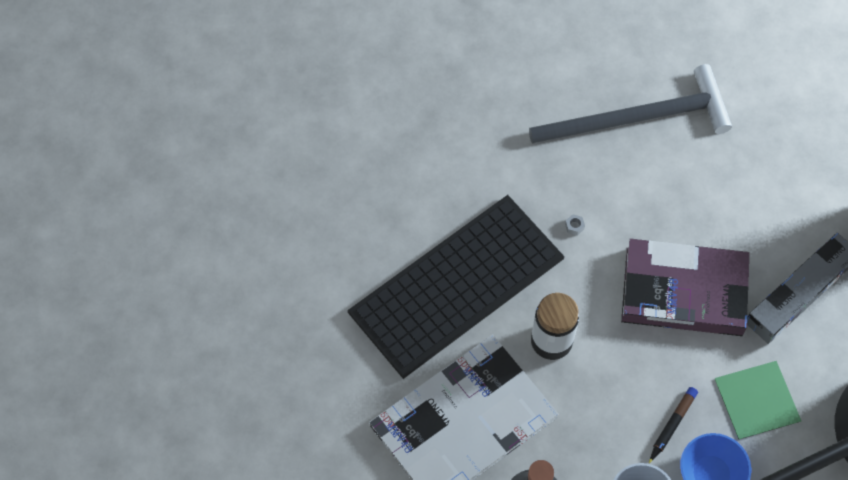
Operator: the depth at pixel (483,22)?
Robot: 2.41 m
Operator: For this image, determine the depth of the box at (800,289).
Robot: 2.18 m
Operator: Find the distance between the nut at (578,221) and the camera.
Robot: 2.26 m
Operator: What depth does the camera see the book at (464,416) at?
Robot: 2.11 m
Operator: which of pixel (793,3) and pixel (570,461) does the camera see from farther away
Robot: pixel (793,3)
Operator: Quick check: how far is the box at (800,289) from the nut at (578,221)?
Robot: 0.33 m
Operator: What is the distance between the camera and the hammer at (645,112)?
Robot: 2.31 m
Operator: Which lies at a shorter distance from the camera: pixel (372,33) or pixel (799,474)?
Robot: pixel (799,474)
